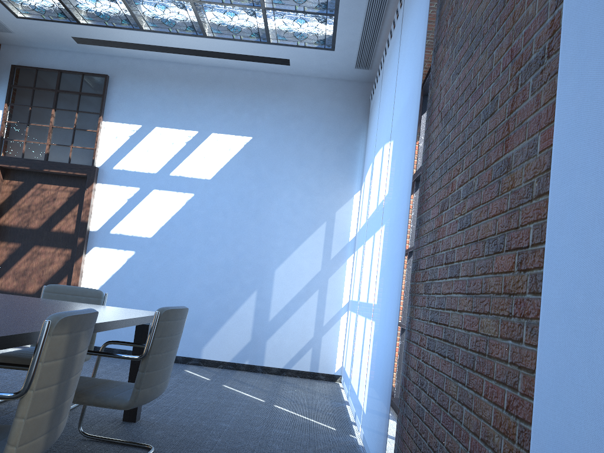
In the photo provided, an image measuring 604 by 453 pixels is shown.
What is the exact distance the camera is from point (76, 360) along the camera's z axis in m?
2.06

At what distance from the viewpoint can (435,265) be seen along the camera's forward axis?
255 centimetres

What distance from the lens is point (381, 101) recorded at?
215 inches

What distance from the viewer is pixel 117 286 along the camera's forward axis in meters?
6.87

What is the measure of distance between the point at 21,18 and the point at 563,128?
7042mm

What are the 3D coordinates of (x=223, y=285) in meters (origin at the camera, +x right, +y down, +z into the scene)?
(-1.03, 0.50, 6.85)

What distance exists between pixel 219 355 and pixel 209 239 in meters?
1.52

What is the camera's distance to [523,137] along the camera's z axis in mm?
1583

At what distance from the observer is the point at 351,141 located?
6.99m

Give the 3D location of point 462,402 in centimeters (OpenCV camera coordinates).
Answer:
(58, 56, 188)

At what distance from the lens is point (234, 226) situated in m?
6.92

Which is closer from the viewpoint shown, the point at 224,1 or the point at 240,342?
the point at 224,1

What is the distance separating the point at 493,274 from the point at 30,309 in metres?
2.62

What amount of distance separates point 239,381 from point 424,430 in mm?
3871

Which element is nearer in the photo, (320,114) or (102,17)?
(102,17)

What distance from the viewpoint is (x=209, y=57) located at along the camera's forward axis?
685cm

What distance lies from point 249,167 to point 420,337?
15.6ft

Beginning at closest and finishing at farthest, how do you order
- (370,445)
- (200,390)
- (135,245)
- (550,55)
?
(550,55)
(370,445)
(200,390)
(135,245)

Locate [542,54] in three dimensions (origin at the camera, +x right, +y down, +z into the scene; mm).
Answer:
(694, -557, 1509)

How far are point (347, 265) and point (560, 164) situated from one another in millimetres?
5724

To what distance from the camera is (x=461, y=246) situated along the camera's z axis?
2120mm

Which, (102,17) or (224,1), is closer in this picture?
(224,1)

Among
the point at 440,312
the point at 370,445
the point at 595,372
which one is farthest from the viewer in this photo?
the point at 370,445
